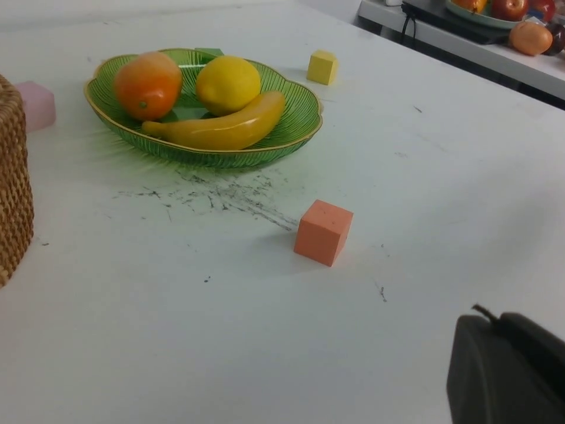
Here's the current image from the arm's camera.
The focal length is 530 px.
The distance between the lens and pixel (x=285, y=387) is 13.4 in.
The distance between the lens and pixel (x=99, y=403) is 11.9 in.
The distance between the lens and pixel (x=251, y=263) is 17.2 in.
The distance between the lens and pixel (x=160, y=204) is 19.0 in.
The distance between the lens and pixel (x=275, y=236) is 18.6 in.
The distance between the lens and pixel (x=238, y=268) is 16.8 in.
